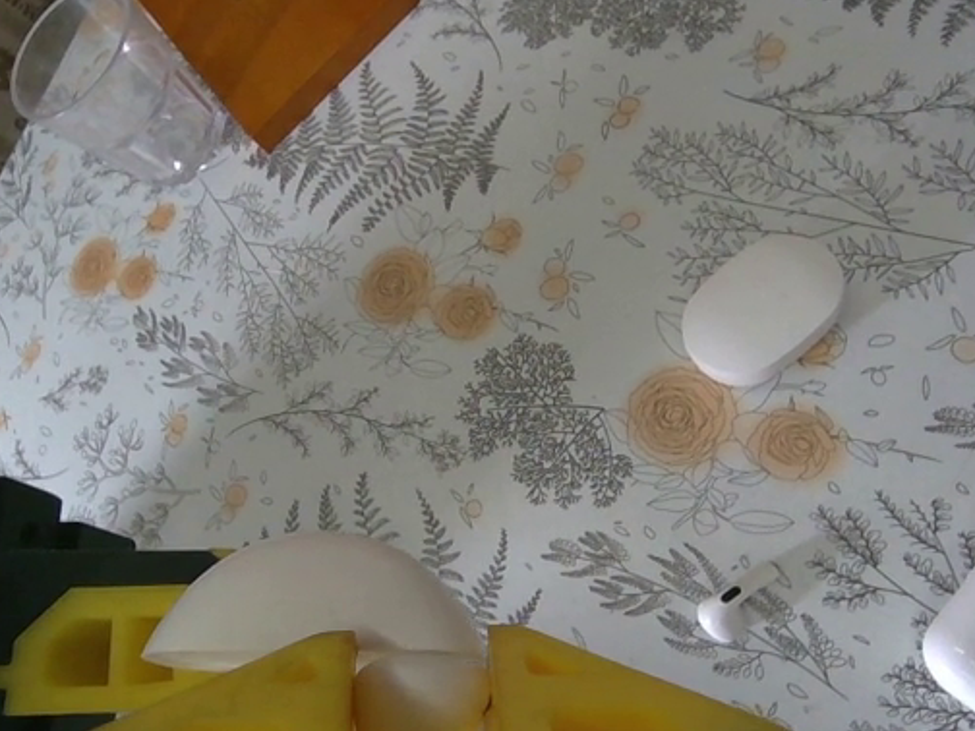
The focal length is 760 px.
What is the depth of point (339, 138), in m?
0.41
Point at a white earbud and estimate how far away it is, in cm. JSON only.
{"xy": [724, 619], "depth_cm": 25.8}
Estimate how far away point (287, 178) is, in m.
0.42
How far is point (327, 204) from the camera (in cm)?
40.3
